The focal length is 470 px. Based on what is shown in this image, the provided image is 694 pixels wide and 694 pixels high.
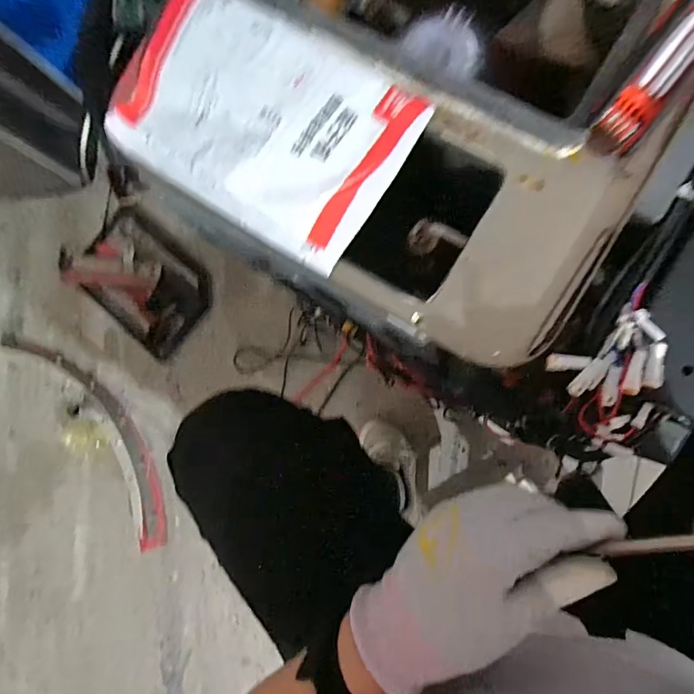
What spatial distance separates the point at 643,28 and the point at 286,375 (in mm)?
791

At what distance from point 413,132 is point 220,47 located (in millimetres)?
151

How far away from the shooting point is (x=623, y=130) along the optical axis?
11.10 inches

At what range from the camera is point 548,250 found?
30.2 cm

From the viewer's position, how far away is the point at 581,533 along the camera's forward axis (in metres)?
0.218

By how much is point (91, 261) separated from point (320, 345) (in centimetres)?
51.1

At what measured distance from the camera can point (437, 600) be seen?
0.736 ft

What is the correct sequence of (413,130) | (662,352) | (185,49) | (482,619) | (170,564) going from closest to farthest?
1. (482,619)
2. (662,352)
3. (413,130)
4. (185,49)
5. (170,564)

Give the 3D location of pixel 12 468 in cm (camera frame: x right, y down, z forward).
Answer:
(-70.6, 26.1, 105.9)

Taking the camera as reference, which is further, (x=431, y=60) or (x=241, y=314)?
(x=241, y=314)

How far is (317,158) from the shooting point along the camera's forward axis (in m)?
0.318

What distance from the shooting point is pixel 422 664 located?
22.0cm

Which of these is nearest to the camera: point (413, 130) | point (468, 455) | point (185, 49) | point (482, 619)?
point (482, 619)

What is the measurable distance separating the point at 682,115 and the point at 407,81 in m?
0.177

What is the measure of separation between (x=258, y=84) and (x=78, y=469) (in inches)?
37.10

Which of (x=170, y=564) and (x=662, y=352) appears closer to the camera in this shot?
(x=662, y=352)

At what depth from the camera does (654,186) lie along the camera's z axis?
293 mm

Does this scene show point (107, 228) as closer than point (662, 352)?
No

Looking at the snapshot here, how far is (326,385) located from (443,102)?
657 mm

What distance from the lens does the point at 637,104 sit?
0.915 feet

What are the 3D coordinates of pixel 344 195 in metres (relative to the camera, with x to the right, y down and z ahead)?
(0.000, -0.098, 0.313)

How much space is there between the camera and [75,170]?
3.371ft

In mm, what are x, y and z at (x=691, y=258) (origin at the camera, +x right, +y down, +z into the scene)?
(222, -57, 286)
